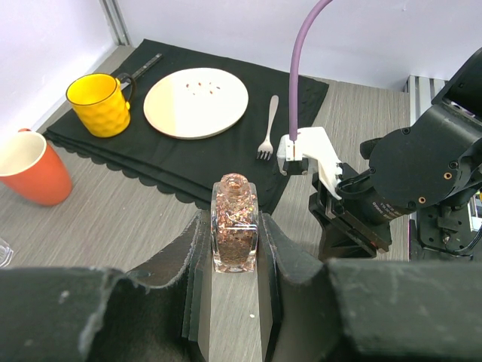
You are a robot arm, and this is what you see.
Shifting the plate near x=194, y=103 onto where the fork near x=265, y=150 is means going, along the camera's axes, 13.7 cm right, 10.3 cm down and 7.6 cm back.
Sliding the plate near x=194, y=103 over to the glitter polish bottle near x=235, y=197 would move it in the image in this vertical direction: down.
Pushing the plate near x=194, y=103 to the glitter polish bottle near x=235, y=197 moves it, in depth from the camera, closer
